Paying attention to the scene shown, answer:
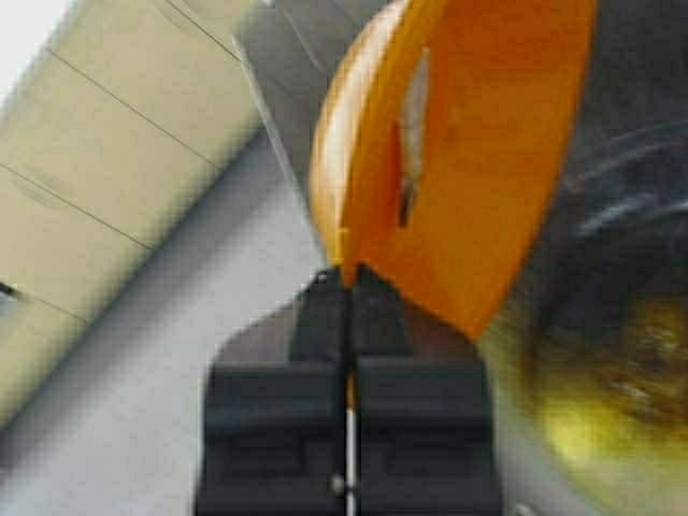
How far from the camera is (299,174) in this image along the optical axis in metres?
0.491
